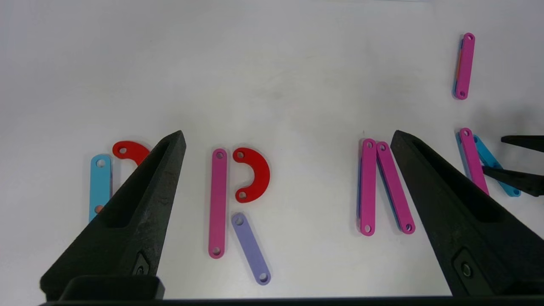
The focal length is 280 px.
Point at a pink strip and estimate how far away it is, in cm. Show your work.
Position in the image: (219, 157)
Edges: (215, 258), (220, 149)
Apparent size = √((220 − 215)² + (258 − 149)²) = 109 px
Real size ≈ 12.9 cm
Distance = focal length × real size ÷ apparent size = 280 × 12.9 ÷ 109 = 33.1 cm
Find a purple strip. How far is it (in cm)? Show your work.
Position in the image: (240, 224)
Edges: (236, 214), (265, 284)
Apparent size = √((265 − 236)² + (284 − 214)²) = 76 px
Real size ≈ 8.9 cm
Distance = focal length × real size ÷ apparent size = 280 × 8.9 ÷ 76 = 32.8 cm
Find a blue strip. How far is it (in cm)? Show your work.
Position in the image: (100, 162)
Edges: (90, 188), (111, 188)
Apparent size = 111 − 90 = 21 px
Real size ≈ 2.2 cm
Distance = focal length × real size ÷ apparent size = 280 × 2.2 ÷ 21 = 29.3 cm
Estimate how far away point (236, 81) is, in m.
0.374
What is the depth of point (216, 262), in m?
0.317
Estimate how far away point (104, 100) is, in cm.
33.3
